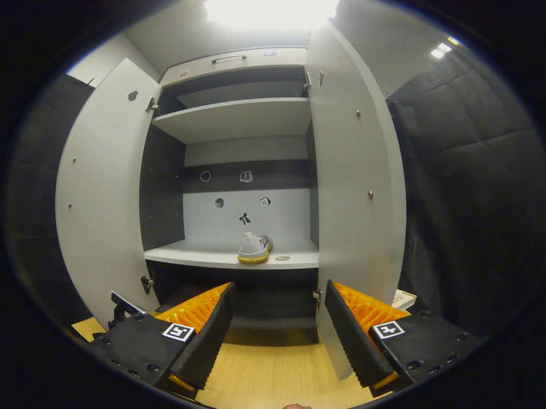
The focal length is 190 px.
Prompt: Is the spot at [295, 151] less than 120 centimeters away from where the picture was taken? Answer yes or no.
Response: Yes

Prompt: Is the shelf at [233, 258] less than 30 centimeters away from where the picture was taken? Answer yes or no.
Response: No

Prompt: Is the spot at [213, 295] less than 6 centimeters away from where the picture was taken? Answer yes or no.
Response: No

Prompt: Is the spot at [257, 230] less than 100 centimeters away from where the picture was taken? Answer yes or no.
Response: Yes

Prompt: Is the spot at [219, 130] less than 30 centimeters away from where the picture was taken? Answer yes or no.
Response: No

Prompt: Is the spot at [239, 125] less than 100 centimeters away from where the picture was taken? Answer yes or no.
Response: Yes

